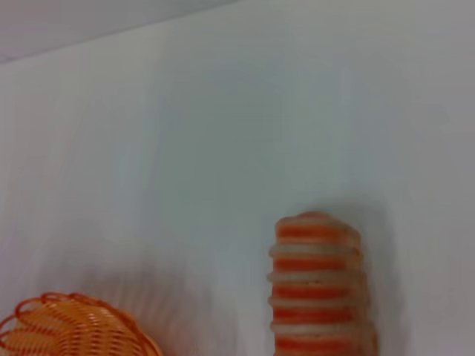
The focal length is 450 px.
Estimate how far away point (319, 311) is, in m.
0.257
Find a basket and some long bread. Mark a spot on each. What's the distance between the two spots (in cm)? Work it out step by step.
Basket: pixel (70, 328), depth: about 37.1 cm
Long bread: pixel (318, 291), depth: about 26.2 cm
Difference in the image plane: about 19.3 cm
Depth difference = 37.1 - 26.2 = 10.9 cm
Distance = sqrt(difference in the image plane^2 + depth difference^2) = sqrt(19.3^2 + 10.9^2) = 22.2 cm
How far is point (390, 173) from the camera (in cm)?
30.3
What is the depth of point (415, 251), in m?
0.285
